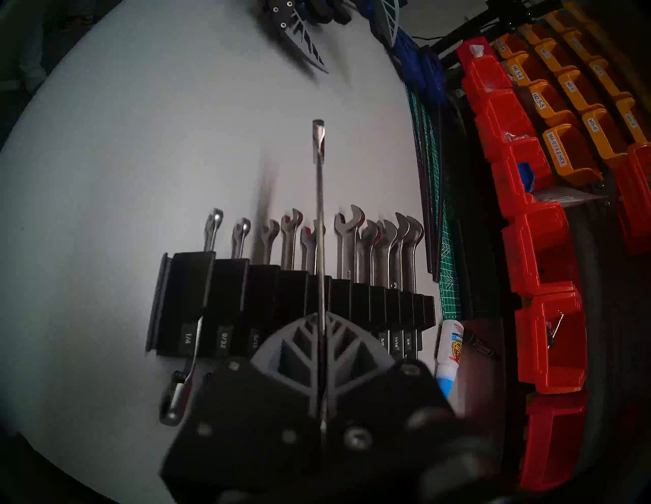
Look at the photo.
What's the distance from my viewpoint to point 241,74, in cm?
20.1 cm
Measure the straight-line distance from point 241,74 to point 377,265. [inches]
8.4 in
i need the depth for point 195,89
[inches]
6.8 in
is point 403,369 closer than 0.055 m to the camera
no
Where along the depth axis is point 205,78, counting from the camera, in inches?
7.0 in
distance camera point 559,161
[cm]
31.3 cm
